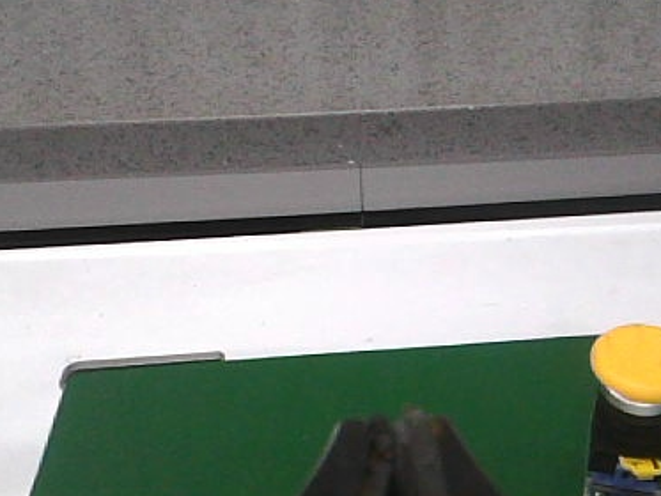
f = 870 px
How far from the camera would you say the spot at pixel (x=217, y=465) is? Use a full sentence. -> Along the camera's viewing axis, the spot at pixel (x=217, y=465) is 15.1 inches out.
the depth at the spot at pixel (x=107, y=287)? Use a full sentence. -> Seen from the camera, the spot at pixel (x=107, y=287) lies at a depth of 23.3 inches.
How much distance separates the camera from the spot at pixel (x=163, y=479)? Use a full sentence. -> Measured from the camera, the spot at pixel (x=163, y=479) is 15.0 inches away.
